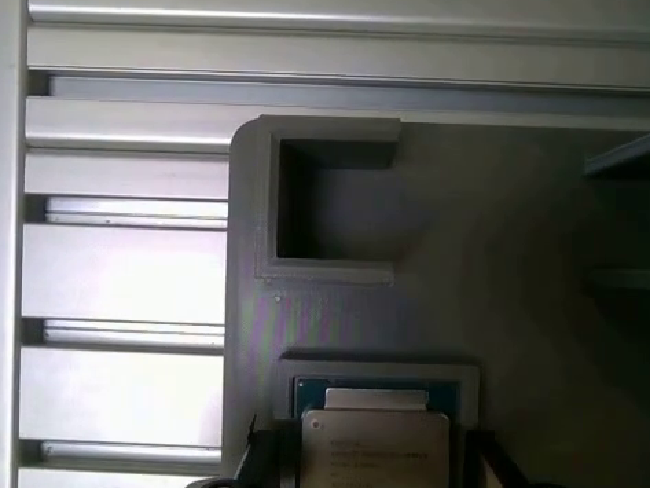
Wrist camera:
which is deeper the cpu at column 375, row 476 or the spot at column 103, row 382 the spot at column 103, row 382
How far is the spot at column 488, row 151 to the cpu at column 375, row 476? 0.100 metres
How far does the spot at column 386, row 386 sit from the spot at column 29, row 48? 0.152 metres
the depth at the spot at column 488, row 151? 0.165 metres
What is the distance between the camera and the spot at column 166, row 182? 0.174 metres
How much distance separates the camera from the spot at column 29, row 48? 0.176 metres
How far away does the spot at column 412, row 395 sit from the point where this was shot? 0.151 metres
